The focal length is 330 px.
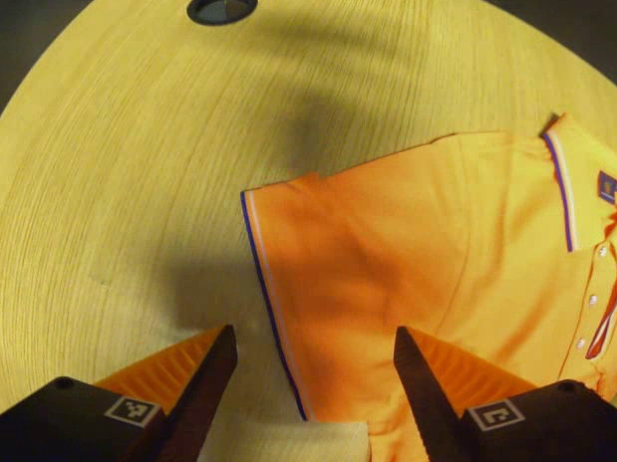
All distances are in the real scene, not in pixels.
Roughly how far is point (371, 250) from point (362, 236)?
0.01 metres

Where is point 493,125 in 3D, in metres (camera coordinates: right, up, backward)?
(0.144, 0.089, -0.203)

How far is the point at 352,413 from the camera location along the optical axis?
167mm

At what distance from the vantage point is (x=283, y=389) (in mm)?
167

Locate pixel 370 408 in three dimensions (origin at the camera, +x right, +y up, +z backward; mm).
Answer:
(37, -127, -167)

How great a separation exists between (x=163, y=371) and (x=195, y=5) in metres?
0.29

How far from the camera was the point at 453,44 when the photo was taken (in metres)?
0.21

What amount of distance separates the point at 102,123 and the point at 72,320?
150 mm

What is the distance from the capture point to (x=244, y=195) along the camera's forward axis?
0.580 feet

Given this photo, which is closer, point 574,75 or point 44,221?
point 44,221

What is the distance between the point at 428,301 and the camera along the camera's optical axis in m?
0.18

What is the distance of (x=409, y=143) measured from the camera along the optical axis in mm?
193

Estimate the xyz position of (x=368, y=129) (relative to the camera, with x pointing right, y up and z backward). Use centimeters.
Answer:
(3.8, 7.3, -19.1)

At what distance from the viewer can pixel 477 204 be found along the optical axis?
19.1 centimetres

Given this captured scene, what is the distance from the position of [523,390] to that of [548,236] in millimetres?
169

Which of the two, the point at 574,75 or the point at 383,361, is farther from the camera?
the point at 574,75

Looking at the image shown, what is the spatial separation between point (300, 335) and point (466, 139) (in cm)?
18.2

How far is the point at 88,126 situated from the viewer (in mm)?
171

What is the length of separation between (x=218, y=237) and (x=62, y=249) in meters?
0.11

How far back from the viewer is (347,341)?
0.566ft
